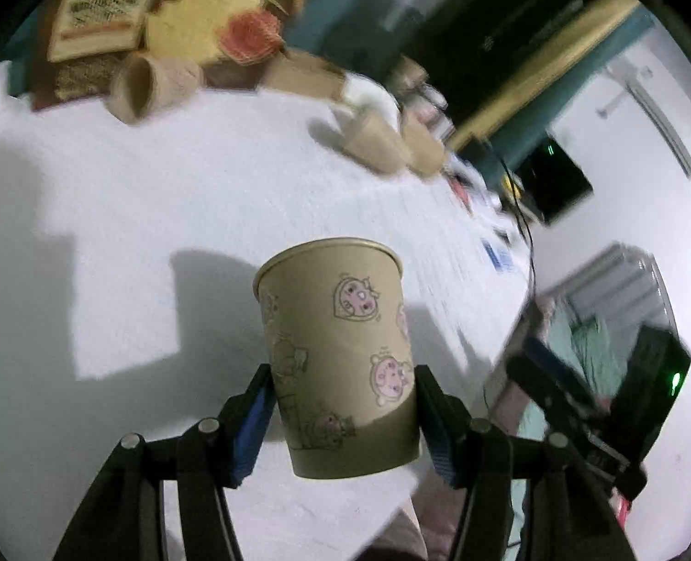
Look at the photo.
The photo places the brown cartoon-printed paper cup at [338, 356] at a depth of 9cm.
In the depth comparison of the spot at [553, 288] and the spot at [180, 262], the closer one is the spot at [180, 262].
Measured point to point, the brown cartoon-printed paper cup at [338, 356] and the spot at [180, 262] are 13cm apart.
The estimated depth of the spot at [132, 220] from the camera is 15cm.
Given the spot at [152, 248] and the spot at [203, 394], the farther one from the lens is the spot at [152, 248].
Measured from the camera, the farther of the spot at [272, 283] and the spot at [425, 228] is the spot at [425, 228].
In the real scene, the spot at [152, 248] and the spot at [272, 283] are separated by 11cm, point to point.
Straight-line distance, the spot at [425, 228] to the spot at [553, 288]: 214cm.
